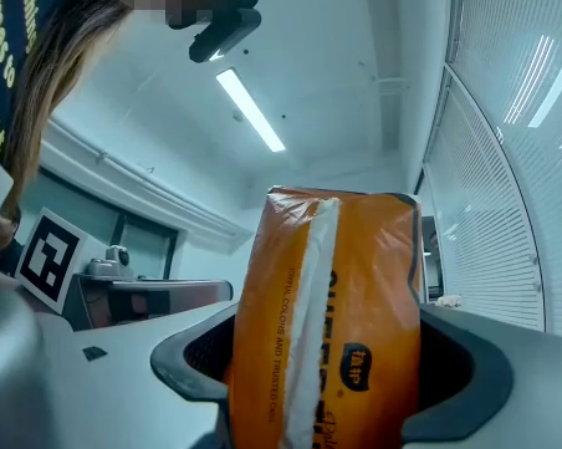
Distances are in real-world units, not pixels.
How far does point column 388, row 127 sit from point column 356, row 177? No need to be exact. Around 3 ft.
Say how much deeper point column 356, row 177 sits than point column 374, row 115. No need to be exact. Around 3 ft deeper.
In three-dimensional space, how far apart are point column 209, row 143 and point column 367, row 57? No need to be exact. Best guess: 9 ft.
What is the direct line distance between point column 215, row 98 and point column 374, row 115? No need to be exact. About 7 ft, straight-line.
What's the distance to point column 259, row 205 from the camera position? No need to be exact. Depth: 12 ft.
